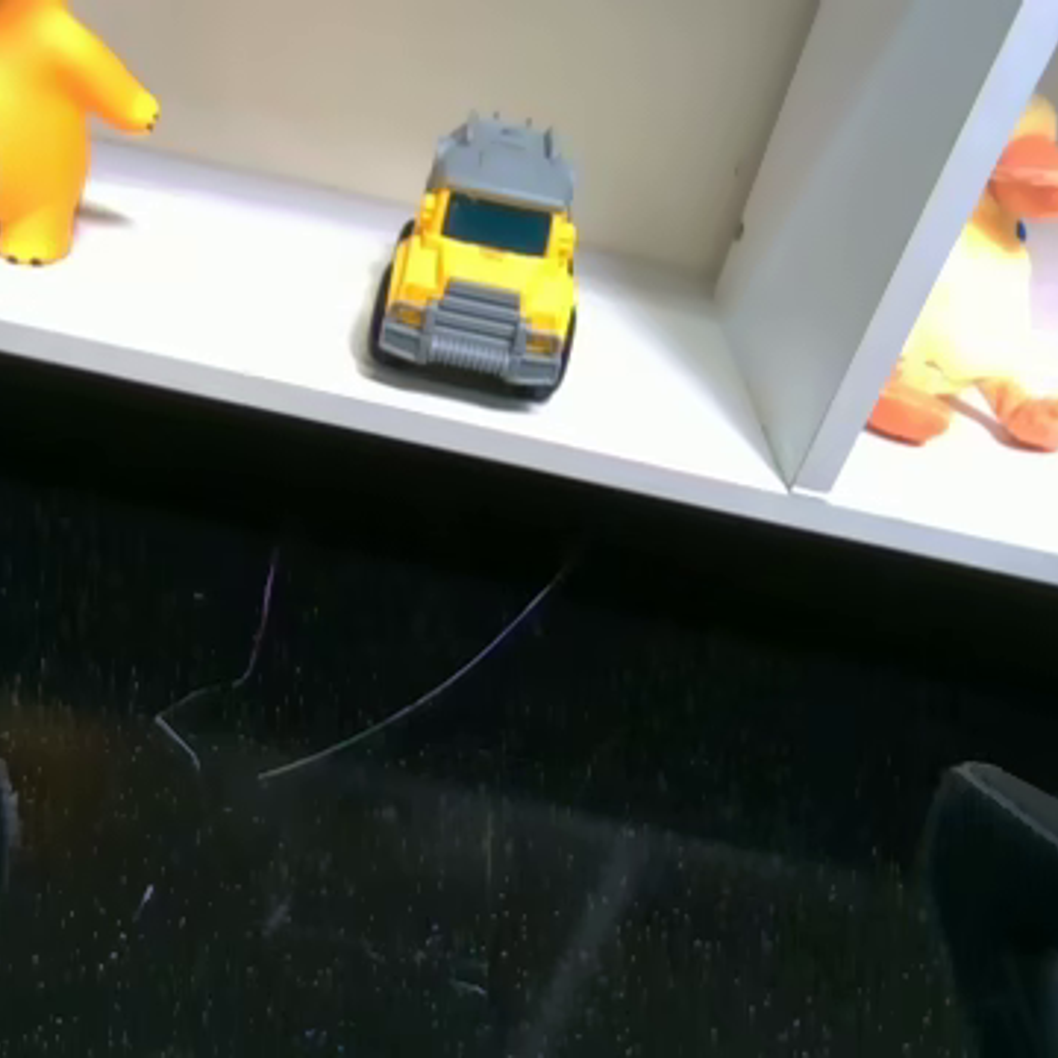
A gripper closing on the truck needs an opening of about 2.1 inches.
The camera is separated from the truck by 10.6 inches.
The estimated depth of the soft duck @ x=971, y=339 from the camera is 13.3 inches.
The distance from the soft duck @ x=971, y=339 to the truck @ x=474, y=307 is 7.6 inches.
